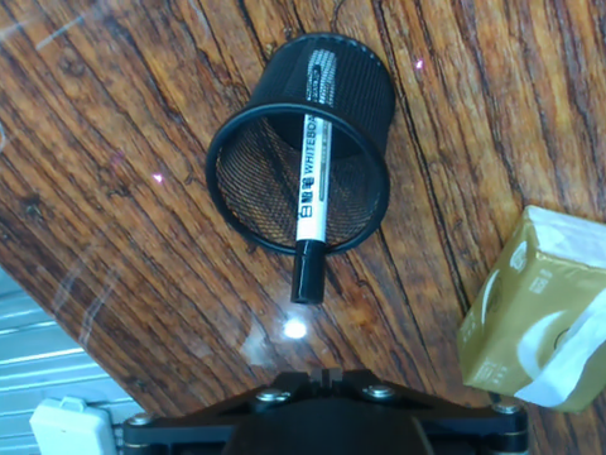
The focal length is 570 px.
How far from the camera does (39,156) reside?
1.365 ft

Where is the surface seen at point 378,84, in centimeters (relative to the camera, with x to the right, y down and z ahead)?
(4.1, -7.9, 31.1)

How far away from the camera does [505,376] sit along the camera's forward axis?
0.39 m

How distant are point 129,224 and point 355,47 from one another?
22.7cm

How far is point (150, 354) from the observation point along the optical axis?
1.792ft

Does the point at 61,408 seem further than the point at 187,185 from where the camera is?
Yes

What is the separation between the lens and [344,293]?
17.71 inches

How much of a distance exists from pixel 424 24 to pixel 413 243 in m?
0.16

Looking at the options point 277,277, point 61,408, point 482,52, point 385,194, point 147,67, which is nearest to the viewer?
point 385,194

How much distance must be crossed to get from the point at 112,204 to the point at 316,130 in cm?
22.2

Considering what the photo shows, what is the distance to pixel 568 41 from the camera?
0.30 metres

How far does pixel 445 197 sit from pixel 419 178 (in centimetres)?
2.2

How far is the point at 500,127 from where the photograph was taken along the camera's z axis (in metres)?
0.33

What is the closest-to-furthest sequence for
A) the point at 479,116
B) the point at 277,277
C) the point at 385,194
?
the point at 385,194 → the point at 479,116 → the point at 277,277

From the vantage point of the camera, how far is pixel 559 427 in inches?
19.99

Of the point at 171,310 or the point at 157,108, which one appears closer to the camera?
the point at 157,108

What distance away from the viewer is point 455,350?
0.47 metres

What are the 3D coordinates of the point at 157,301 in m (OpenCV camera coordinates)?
(-0.124, 0.063, 0.496)

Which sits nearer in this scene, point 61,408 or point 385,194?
point 385,194

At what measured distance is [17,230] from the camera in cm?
47.0

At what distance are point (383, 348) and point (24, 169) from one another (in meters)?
0.31

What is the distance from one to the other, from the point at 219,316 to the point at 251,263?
0.243 ft

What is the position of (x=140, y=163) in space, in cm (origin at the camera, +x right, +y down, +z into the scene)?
(-11.2, -4.4, 40.4)
